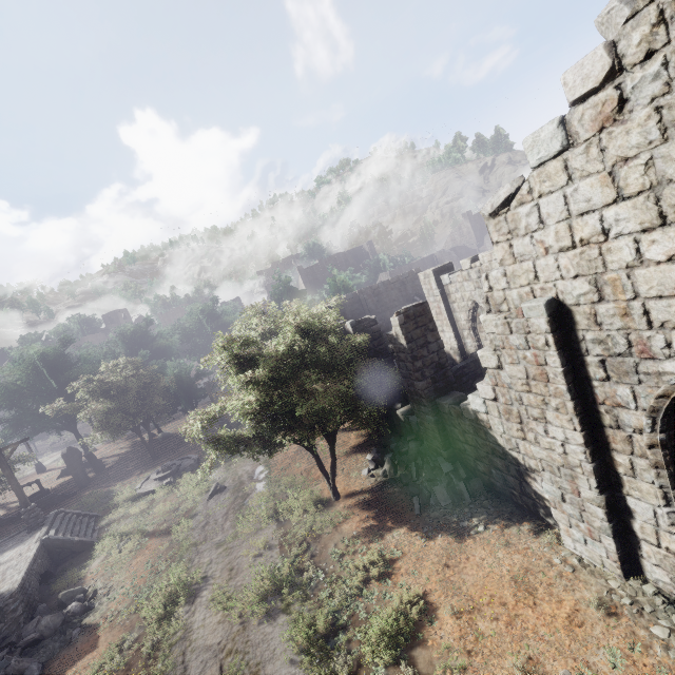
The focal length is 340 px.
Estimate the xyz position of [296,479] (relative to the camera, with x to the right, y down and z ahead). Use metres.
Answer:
(-1.92, 6.72, 16.00)

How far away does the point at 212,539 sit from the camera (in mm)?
13914

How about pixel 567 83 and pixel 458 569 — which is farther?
pixel 458 569

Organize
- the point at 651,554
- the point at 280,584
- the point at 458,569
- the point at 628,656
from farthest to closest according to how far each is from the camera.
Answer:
the point at 280,584, the point at 458,569, the point at 651,554, the point at 628,656

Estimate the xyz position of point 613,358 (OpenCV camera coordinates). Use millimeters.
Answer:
(4539, 338, 5555)

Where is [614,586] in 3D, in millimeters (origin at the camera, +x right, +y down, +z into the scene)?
(5534, 4986, 6746)

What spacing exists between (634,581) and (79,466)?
35369mm

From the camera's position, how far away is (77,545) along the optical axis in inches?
666

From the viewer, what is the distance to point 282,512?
1348cm

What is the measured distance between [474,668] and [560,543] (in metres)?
3.49

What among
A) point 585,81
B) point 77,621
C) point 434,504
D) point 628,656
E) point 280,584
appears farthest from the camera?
point 77,621

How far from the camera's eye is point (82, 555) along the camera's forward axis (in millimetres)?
16703

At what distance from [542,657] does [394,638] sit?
280cm

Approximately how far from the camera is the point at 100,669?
31.3 ft

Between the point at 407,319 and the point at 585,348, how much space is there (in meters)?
5.64

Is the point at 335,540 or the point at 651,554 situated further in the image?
the point at 335,540

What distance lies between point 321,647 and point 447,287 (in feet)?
46.8

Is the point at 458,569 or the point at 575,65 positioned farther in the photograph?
the point at 458,569

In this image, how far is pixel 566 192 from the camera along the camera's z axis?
5.16 metres

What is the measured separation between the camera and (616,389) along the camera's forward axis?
5.72m

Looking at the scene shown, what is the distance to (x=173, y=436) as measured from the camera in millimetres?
34500

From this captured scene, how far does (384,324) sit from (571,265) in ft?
68.7

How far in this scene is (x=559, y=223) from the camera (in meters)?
5.44
